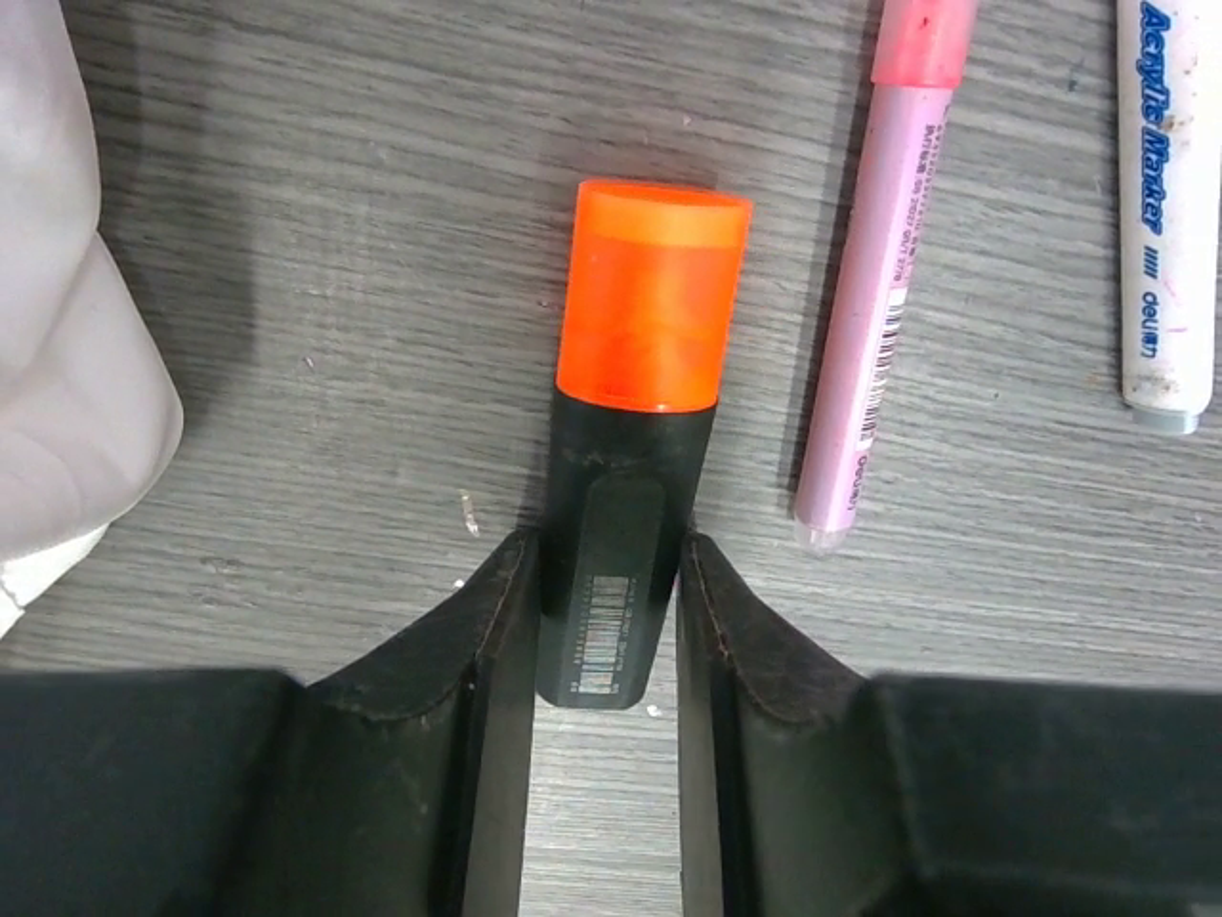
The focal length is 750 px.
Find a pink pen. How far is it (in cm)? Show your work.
Location: (883, 287)
Edges: (840, 261), (909, 275)
Size in pixels = √((909 - 840)² + (275 - 261)²) = 70 px
Real size ≈ 1.1 cm
Distance from the camera = focal length × real size / size in pixels = 750 × 1.1 / 70 = 11.8 cm
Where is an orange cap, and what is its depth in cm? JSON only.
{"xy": [650, 295], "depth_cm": 10.9}
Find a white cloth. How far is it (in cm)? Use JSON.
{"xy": [67, 344], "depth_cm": 10.8}
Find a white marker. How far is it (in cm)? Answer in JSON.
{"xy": [1165, 191], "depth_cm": 11.4}
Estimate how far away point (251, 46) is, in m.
0.106
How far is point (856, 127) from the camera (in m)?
0.115
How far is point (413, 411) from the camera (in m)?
0.135
